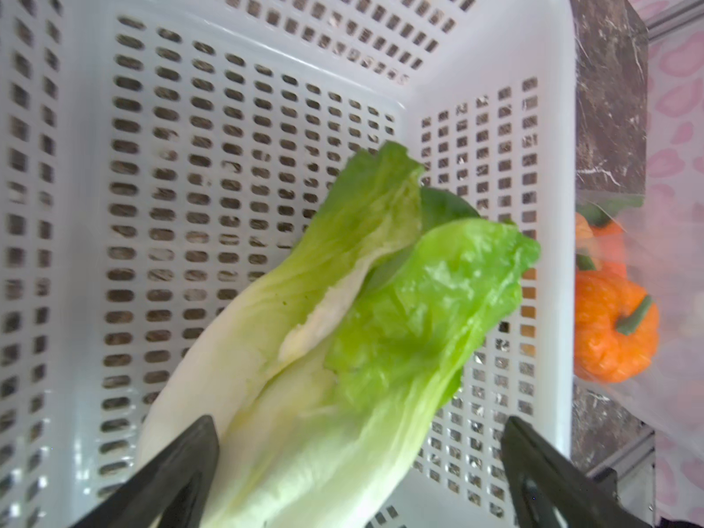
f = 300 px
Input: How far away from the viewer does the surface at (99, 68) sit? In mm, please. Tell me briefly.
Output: 138 mm.
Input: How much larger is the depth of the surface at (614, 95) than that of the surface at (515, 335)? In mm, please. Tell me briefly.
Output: Close to 290 mm.
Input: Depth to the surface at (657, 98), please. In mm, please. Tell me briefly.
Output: Around 583 mm.
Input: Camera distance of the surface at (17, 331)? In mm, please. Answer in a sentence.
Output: That's 109 mm.
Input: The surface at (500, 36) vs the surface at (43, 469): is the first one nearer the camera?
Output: No
